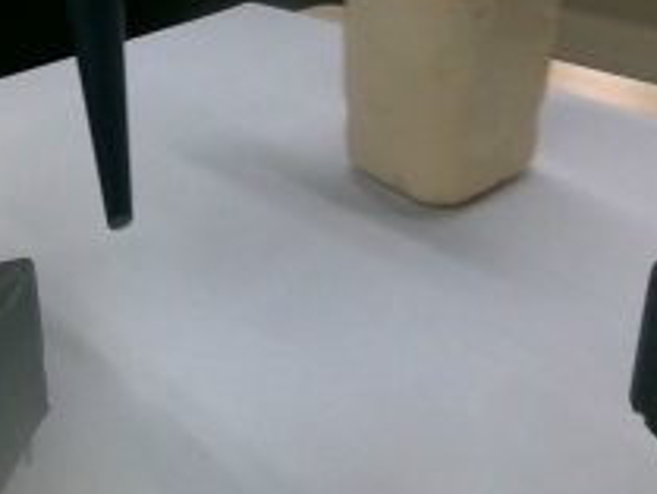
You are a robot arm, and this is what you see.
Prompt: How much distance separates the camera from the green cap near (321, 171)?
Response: I can't tell, because I don't see any green cap.

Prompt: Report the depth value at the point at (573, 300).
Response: 28.9 cm, roughly.

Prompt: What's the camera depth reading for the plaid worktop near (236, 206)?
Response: I can't tell, because I don't see any plaid worktop.

